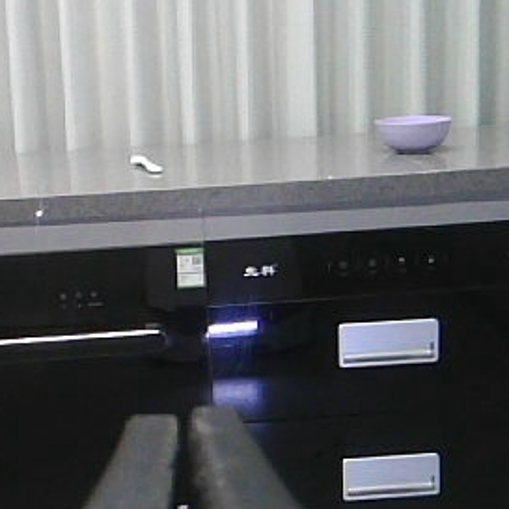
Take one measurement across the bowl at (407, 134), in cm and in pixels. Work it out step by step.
Real size ≈ 10.7 cm
Endpoints: (381, 134), (444, 134)
Apparent size = 444 - 381 = 63 px
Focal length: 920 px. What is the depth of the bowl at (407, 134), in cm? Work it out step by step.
Distance from the camera = focal length * real size / apparent size = 920 * 10.7 / 63 = 156.3 cm
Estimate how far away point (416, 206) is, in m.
1.452
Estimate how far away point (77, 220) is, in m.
1.429
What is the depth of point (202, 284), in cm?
146.5
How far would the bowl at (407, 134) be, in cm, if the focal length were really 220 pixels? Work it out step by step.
Distance from the camera = focal length * real size / apparent size = 220 * 10.7 / 63 = 37.4 cm
